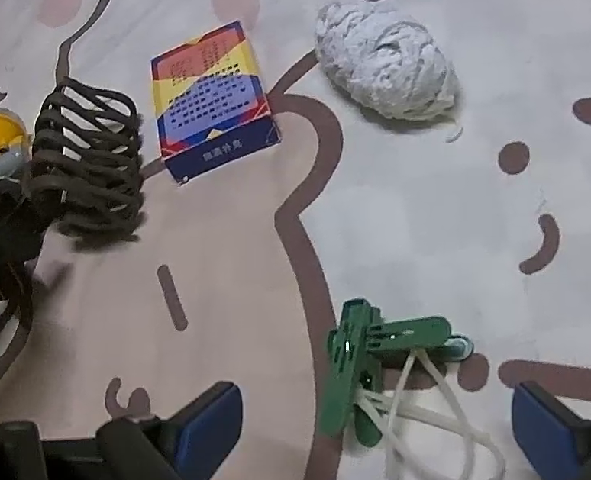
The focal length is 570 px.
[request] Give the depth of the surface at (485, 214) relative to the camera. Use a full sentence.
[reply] Seen from the camera, the surface at (485, 214) lies at a depth of 22.1 cm.
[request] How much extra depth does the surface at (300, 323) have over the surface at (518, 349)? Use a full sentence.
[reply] The distance from the camera to the surface at (300, 323) minus the distance to the surface at (518, 349) comes out to 3.6 cm.
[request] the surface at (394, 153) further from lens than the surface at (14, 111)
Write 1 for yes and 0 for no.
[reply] 0
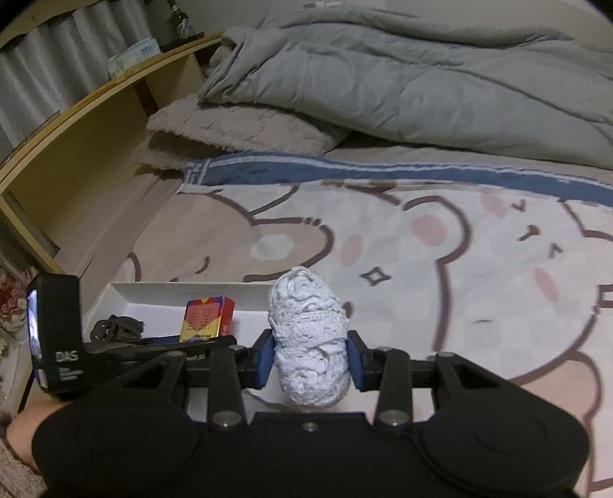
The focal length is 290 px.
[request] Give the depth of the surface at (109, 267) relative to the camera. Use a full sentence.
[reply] Seen from the camera, the surface at (109, 267) lies at a depth of 46.8 cm.
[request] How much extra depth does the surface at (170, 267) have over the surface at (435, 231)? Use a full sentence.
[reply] The distance from the camera to the surface at (170, 267) minus the distance to the surface at (435, 231) comes out to 7.9 cm.
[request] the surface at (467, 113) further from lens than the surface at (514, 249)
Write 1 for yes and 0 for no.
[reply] 1
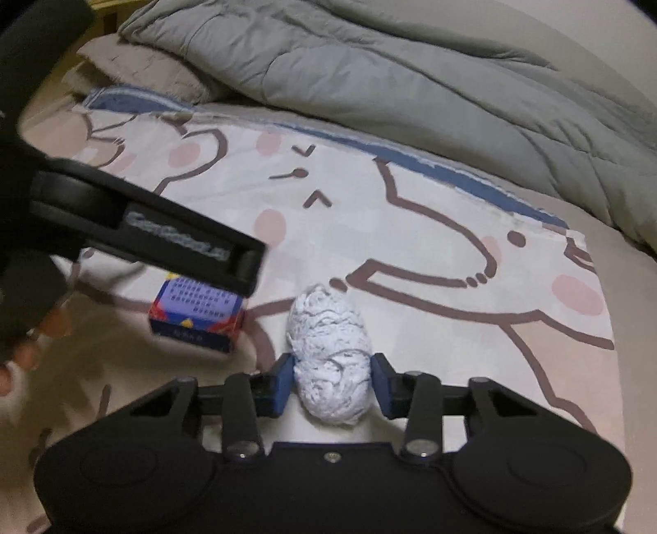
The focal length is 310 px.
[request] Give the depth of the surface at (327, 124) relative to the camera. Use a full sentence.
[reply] Seen from the camera, the surface at (327, 124) lies at a depth of 47.6 cm.
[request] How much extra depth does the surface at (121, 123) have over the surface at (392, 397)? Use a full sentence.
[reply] The distance from the camera to the surface at (121, 123) minus the distance to the surface at (392, 397) comes out to 27.4 cm.
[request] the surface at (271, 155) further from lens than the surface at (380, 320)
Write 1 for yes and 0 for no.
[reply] 1
